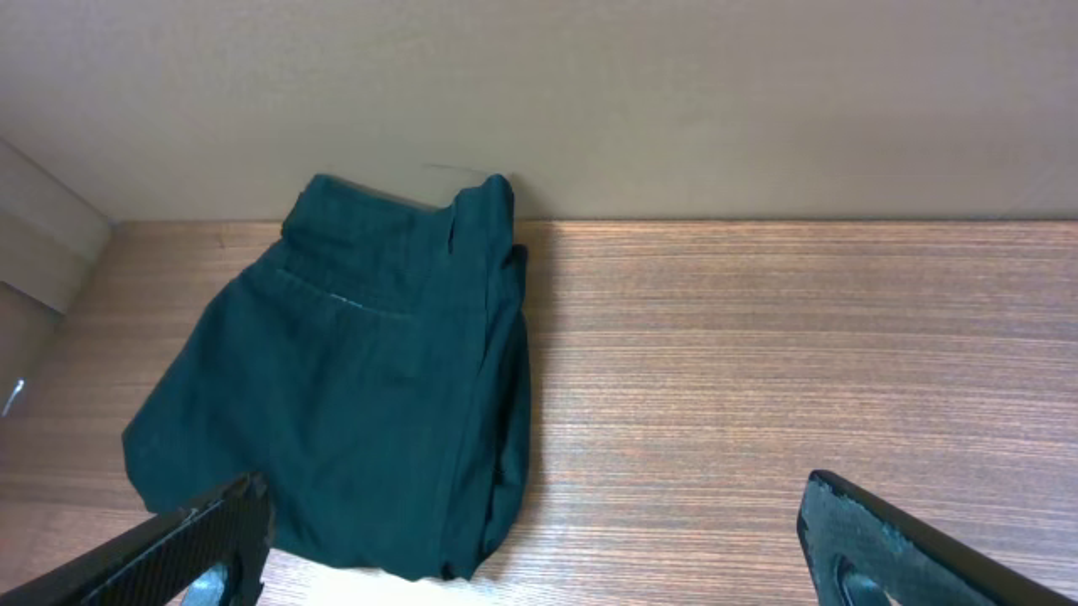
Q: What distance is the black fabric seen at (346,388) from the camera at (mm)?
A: around 398 mm
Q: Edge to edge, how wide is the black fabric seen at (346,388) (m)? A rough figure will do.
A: around 0.26 m
